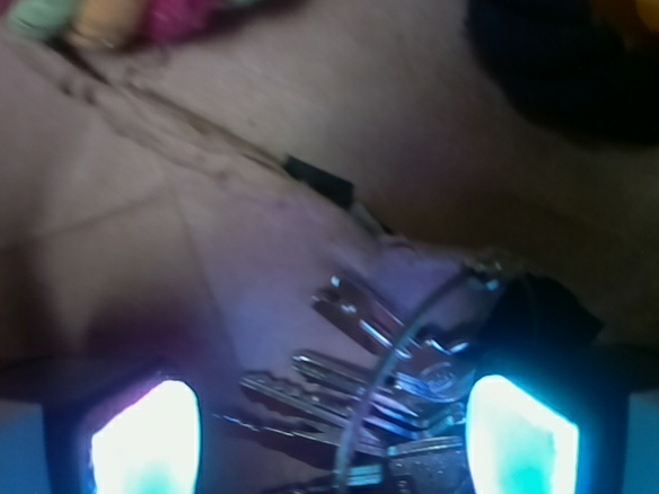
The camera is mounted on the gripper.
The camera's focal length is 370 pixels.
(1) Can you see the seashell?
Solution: no
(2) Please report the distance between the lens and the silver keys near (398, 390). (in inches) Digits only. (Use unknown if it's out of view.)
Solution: 2.8
